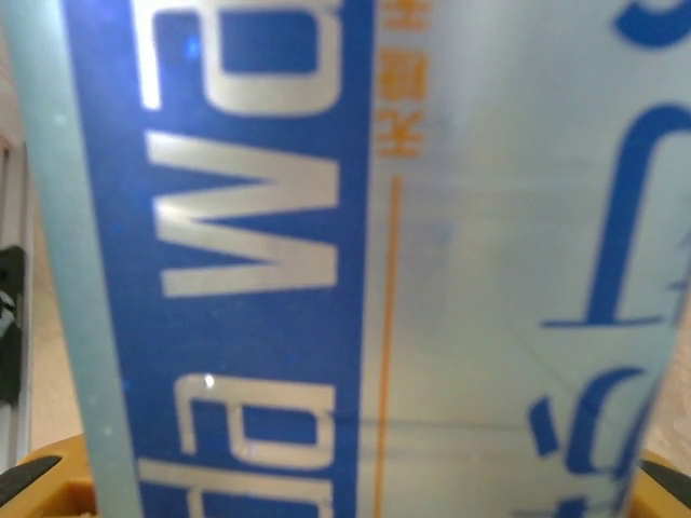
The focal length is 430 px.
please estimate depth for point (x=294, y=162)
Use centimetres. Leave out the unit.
5.0
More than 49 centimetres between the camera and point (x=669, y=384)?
no
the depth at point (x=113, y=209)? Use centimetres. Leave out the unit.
5.2
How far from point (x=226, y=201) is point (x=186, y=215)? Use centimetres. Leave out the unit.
0.5
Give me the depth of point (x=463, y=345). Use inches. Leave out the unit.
2.1
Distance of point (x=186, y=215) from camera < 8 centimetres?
yes
